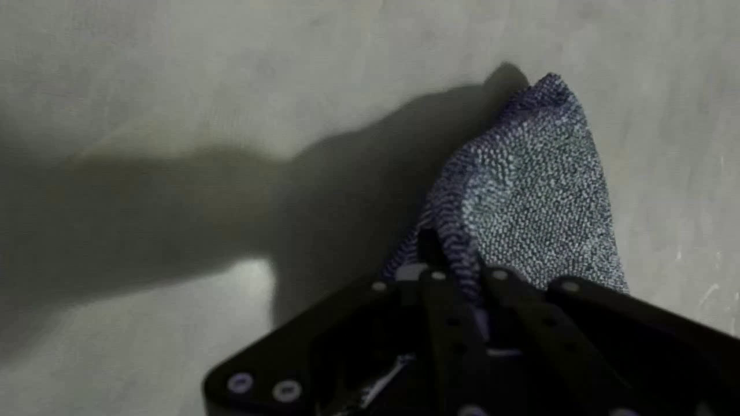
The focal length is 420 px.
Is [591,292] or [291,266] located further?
[291,266]

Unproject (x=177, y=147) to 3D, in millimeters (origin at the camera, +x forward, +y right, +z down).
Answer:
(153, -69, -23)

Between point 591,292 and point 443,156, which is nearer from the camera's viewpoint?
point 591,292

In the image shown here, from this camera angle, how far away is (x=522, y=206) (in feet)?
0.672

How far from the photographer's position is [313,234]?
18.8 centimetres

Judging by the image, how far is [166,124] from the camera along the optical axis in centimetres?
15.0

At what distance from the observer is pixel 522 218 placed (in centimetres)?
20.6

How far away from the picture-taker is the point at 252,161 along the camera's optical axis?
168 mm

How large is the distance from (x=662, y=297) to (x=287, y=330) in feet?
1.440

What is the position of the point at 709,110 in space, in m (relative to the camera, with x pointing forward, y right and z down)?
(0.416, 0.333, -0.098)

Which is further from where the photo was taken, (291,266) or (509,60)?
(509,60)

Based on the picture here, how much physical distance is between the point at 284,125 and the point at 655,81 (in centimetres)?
32.5

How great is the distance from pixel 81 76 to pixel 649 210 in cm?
41.3

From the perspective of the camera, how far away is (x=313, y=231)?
0.188m

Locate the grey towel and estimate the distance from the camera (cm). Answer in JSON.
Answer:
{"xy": [543, 202], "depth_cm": 21.3}

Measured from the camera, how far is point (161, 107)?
0.485 feet

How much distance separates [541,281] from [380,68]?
13.4 cm

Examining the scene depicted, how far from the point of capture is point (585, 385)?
0.076 meters
